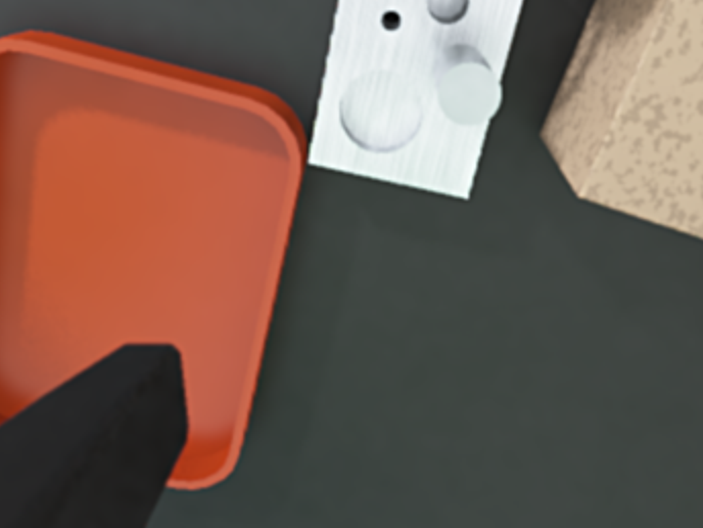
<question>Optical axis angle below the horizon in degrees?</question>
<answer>66 degrees</answer>
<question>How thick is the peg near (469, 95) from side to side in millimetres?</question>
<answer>23 mm</answer>
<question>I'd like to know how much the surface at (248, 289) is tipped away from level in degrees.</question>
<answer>0 degrees</answer>
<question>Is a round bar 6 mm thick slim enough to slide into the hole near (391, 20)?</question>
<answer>yes</answer>
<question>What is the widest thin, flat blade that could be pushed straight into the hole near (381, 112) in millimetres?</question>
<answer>36 mm</answer>
